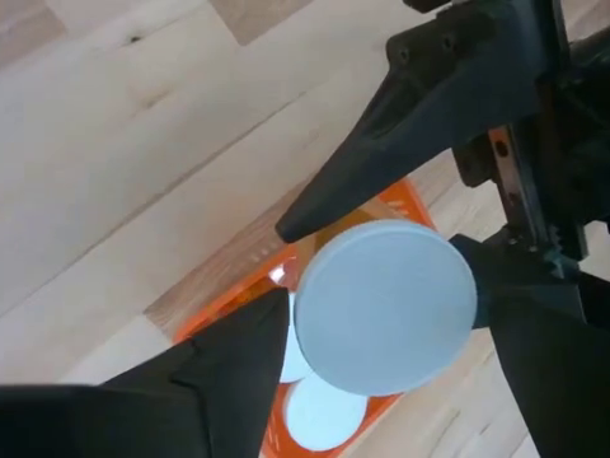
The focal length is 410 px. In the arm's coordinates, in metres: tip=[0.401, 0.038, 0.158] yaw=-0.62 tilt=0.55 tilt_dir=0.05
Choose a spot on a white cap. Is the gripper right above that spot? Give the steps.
White cap: at (388, 288)
Where the gripper would land: (391, 302)
Offset right in the image ≈ -0.005 m
Offset up in the image ≈ 0.006 m
Image right, in the arm's axes = (cos(yaw), sin(yaw)) = (cos(-0.62), sin(-0.62)) = (0.814, -0.581)
Image up, in the arm's axes = (-sin(yaw), cos(yaw)) = (0.581, 0.814)
Move = offset right × image right + offset up × image up = -0.005 × (0.814, -0.581) + 0.006 × (0.581, 0.814) = (-0.001, 0.008) m
Target = tip + move = (0.401, 0.038) + (-0.001, 0.008) = (0.400, 0.046) m
Distance to move = √((-0.001)² + 0.008²) = 0.008 m
Lined up (within 0.02 m)? 0.008 < 0.02, so yes
